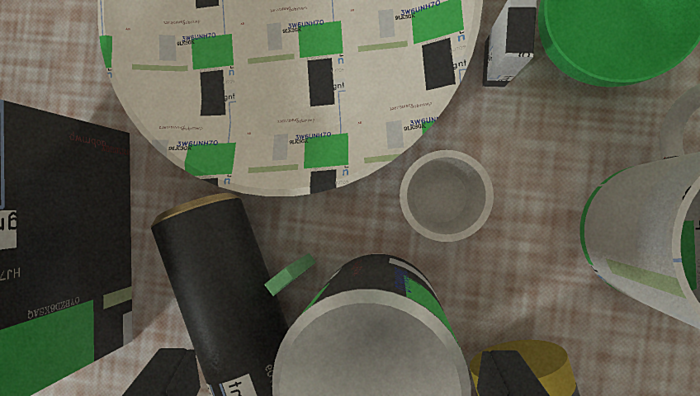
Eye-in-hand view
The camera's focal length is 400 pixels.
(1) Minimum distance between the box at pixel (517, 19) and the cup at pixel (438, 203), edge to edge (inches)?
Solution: Approx. 1.9 inches.
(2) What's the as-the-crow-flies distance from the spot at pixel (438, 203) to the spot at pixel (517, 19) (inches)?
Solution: Approx. 4.2 inches.
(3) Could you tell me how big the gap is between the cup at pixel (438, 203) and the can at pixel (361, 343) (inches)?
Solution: Approx. 0.8 inches.
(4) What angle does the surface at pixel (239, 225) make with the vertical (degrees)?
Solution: Approx. 17 deg.
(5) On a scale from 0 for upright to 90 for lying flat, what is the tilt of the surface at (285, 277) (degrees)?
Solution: Approx. 89 deg.
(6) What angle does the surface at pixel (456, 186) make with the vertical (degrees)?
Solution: Approx. 90 deg.
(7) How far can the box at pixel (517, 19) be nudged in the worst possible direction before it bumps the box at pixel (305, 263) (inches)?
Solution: Approx. 6.0 inches.
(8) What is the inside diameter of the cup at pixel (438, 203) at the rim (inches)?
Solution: Approx. 1.6 inches.
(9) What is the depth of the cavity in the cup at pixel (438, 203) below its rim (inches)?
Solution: Approx. 1.1 inches.
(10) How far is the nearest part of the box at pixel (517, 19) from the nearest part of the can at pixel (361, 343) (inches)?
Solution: Approx. 4.6 inches.
